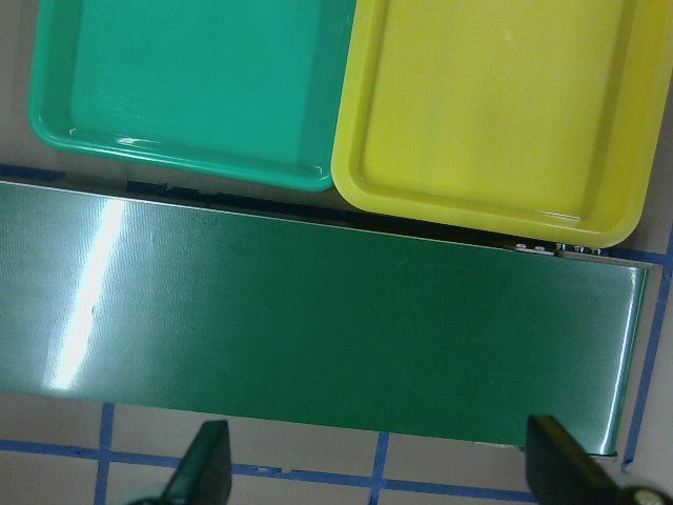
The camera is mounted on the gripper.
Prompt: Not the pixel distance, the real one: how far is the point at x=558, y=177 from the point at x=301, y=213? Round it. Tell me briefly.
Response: ~0.23 m

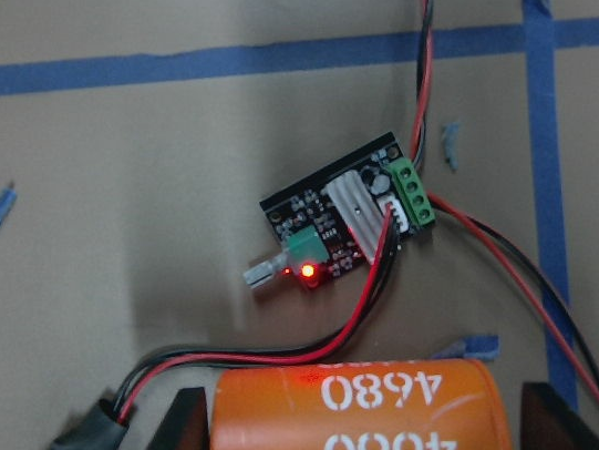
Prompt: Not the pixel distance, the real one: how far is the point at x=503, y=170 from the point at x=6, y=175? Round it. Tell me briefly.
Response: ~0.17 m

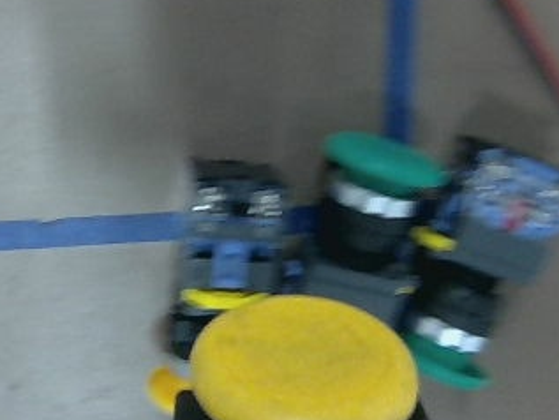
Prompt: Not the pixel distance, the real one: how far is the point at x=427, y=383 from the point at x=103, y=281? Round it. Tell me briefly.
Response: ~0.13 m

